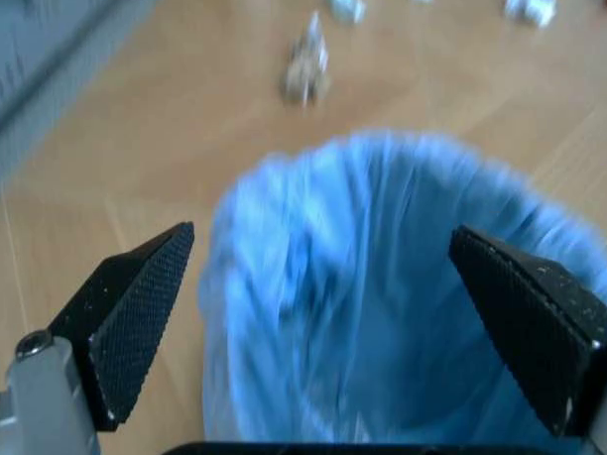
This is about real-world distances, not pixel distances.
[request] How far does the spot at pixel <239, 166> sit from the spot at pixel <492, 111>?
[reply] about 56.0 centimeters
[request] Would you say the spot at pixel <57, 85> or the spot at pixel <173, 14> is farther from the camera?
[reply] the spot at pixel <173, 14>
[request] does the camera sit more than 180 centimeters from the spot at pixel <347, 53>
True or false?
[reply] false
